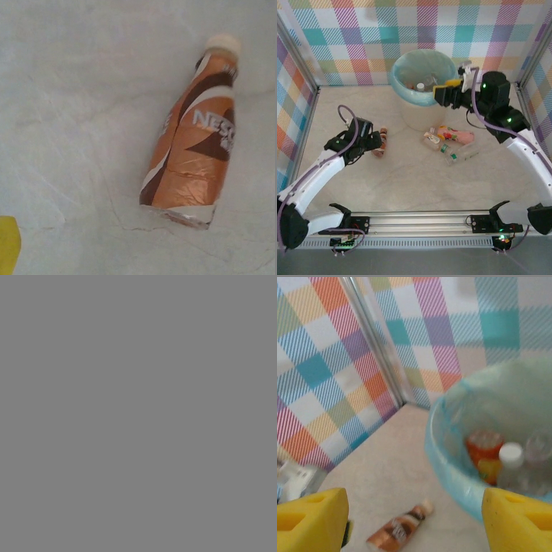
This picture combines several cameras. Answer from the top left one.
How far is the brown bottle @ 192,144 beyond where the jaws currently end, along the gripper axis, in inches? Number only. 3.9
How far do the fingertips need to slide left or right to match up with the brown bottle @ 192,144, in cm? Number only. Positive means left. -2.8
